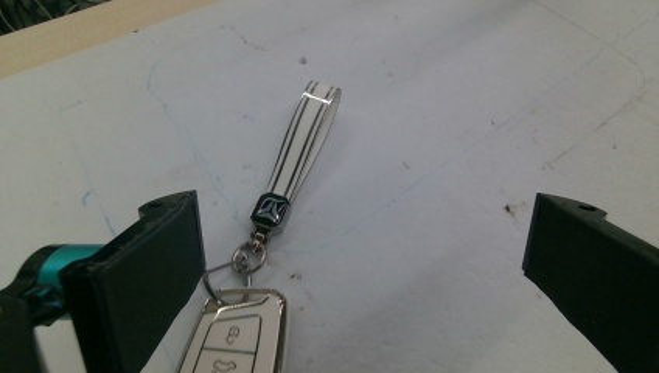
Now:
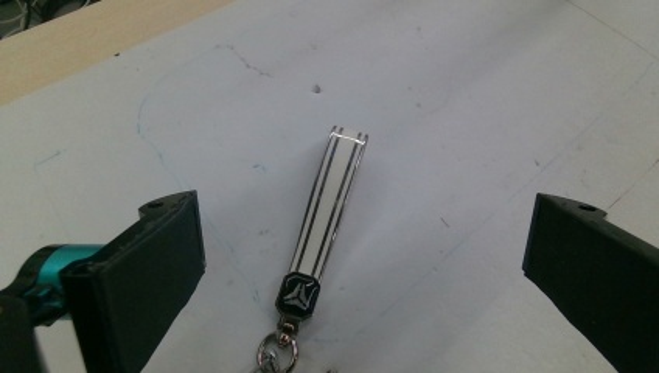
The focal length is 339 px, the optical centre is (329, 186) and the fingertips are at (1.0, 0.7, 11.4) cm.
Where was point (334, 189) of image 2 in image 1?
[304, 134]
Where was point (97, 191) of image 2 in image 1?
[110, 132]
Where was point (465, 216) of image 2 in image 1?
[425, 161]
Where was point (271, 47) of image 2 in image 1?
[266, 28]
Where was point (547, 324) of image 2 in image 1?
[492, 248]
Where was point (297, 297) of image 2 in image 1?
[269, 212]
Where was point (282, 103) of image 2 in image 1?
[271, 70]
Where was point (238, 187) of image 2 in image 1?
[228, 132]
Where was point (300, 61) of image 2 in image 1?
[291, 39]
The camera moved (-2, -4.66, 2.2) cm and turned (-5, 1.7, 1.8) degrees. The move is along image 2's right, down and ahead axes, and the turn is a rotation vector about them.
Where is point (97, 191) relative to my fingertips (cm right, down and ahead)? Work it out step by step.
Same point in image 1: (110, 132)
Lens distortion: small
With the camera's turn undone = (110, 132) rotated by (5, -1.7, -1.8) degrees = (89, 107)
Disparity in y = 107 − 191 = -84 px
Pixels from centre = 107 − 186 = -79 px
Depth = (focal length × move down − pixels from centre × move ahead) / disparity = (339 × (-4.66) − (-79) × 2.2) / (-84) = (-1579.74 − (-173.8)) / (-84) = -1405.94 / (-84) = 16.7 cm
Right of the camera ≈ -11.6 cm
Down from the camera ≈ 0.3 cm
From the fingertips = (right, down, depth) − fingertips = (-11.6, 0.3, 16.7) − (1.0, 0.7, 11.4) = (-12.6, -0.4, 5.3) cm
Would the fingertips close on that exact spot? no
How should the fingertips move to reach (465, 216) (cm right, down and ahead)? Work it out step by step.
Same point in image 1: (425, 161)
Lens distortion: small
With the camera's turn undone = (425, 161) rotated by (5, -1.7, -1.8) degrees = (414, 128)
Disparity in y = 128 − 216 = -88 px
Pixels from centre = 128 − 186 = -58 px
Depth = (focal length × move down − pixels from centre × move ahead) / disparity = (339 × (-4.66) − (-58) × 2.2) / (-88) = (-1579.74 − (-127.6)) / (-88) = -1452.14 / (-88) = 16.5 cm
Right of the camera = (x − centre x) × depth / focal length = (465 − 329) × 16.5 / 339 = 6.6 cm
Down from the camera = (y − centre y) × depth / focal length = (216 − 186) × 16.5 / 339 = 1.5 cm
From the fingertips = (right, down, depth) − fingertips = (6.6, 1.5, 16.5) − (1.0, 0.7, 11.4) = (5.6, 0.8, 5.1) cm
Would the fingertips close on that exact spot? no
